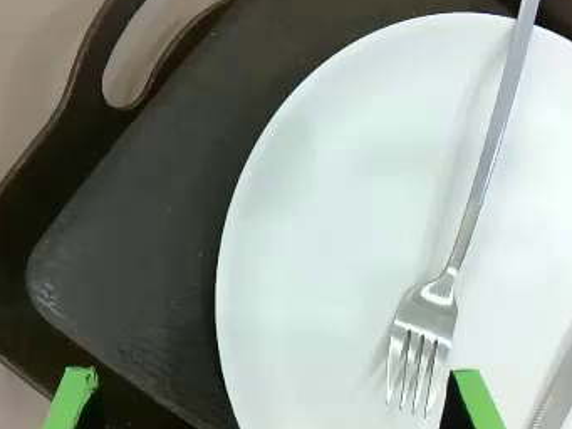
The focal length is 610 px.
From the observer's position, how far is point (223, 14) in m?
0.252

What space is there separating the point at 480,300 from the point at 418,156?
69mm

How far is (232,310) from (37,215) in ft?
0.276

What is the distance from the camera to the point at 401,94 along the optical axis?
0.248 m

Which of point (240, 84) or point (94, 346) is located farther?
point (240, 84)

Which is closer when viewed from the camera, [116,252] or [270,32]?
[116,252]

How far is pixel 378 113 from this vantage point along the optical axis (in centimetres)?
24.6

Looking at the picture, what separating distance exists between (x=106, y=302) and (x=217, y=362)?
5.0 cm

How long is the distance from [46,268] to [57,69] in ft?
0.270

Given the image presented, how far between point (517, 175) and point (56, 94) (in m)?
0.205

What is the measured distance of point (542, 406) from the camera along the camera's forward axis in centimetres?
26.1

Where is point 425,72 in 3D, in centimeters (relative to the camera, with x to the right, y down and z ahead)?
(5.9, -6.1, 25.1)

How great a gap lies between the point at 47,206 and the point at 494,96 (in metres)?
0.197

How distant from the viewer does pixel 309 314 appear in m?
0.233

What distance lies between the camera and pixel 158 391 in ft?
0.754

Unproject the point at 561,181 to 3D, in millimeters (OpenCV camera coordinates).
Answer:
(130, -16, 268)

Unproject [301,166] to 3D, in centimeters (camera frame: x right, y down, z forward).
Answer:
(0.6, -1.8, 23.5)

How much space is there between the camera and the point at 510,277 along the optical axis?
259 mm

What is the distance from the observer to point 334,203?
0.787ft

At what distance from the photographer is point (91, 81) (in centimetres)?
22.1

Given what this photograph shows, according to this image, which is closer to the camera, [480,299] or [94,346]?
[94,346]
